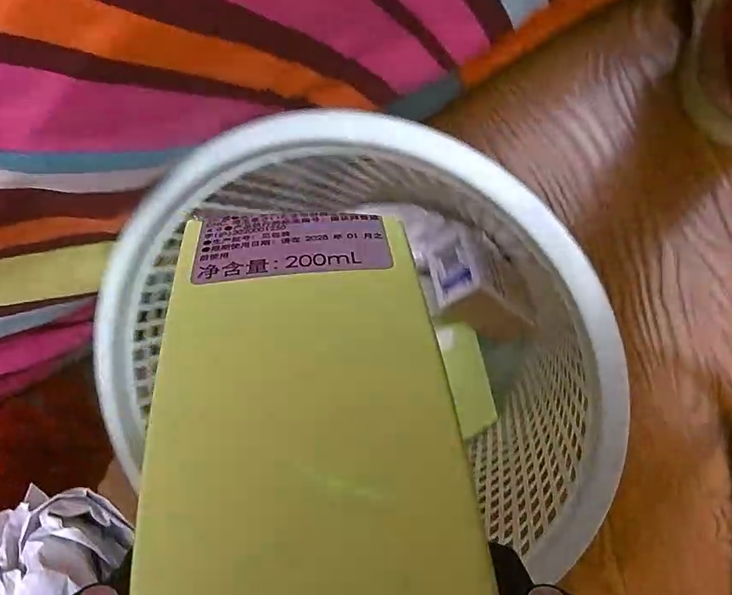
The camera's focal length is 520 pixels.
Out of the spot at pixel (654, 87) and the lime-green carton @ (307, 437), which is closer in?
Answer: the lime-green carton @ (307, 437)
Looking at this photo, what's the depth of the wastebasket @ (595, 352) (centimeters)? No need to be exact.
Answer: roughly 17 centimeters
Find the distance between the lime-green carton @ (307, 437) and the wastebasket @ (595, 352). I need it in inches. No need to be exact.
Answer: roughly 5 inches
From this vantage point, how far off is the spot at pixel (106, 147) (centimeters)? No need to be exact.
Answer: roughly 15 centimeters
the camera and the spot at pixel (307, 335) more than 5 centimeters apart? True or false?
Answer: true
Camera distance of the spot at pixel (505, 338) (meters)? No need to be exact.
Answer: roughly 0.35 meters
